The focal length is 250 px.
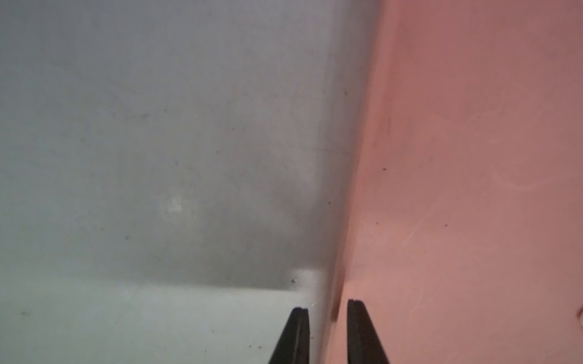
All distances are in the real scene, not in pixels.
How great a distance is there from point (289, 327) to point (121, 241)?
0.201 feet

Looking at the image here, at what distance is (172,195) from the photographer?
8.5 cm

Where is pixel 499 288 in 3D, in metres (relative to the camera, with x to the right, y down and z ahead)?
(0.107, 0.051, 0.125)

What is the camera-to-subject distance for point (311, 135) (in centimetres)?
8.3

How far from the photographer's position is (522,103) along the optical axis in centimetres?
8.4

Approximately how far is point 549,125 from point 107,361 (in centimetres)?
19.3

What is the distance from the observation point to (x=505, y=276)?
12.2 centimetres

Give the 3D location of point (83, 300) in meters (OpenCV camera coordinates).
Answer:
(-0.073, 0.038, 0.096)

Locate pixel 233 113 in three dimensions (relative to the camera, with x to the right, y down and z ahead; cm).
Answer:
(-1.7, -1.9, 7.8)

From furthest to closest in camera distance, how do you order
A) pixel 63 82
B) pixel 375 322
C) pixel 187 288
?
1. pixel 375 322
2. pixel 187 288
3. pixel 63 82

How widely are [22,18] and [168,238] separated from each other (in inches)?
2.56

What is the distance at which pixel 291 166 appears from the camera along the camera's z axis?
0.285ft

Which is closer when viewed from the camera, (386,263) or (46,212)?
(46,212)

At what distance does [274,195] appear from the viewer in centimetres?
9.1

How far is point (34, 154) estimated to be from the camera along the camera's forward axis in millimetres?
76

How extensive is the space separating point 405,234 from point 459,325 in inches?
2.90

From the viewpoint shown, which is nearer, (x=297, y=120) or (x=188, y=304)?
(x=297, y=120)

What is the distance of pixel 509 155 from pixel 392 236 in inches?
2.09

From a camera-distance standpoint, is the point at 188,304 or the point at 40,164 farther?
the point at 188,304

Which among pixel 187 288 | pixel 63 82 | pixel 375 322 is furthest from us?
pixel 375 322

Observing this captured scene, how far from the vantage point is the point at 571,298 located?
139mm

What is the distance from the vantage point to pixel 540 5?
2.84 inches

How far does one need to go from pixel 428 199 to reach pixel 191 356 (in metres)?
0.12
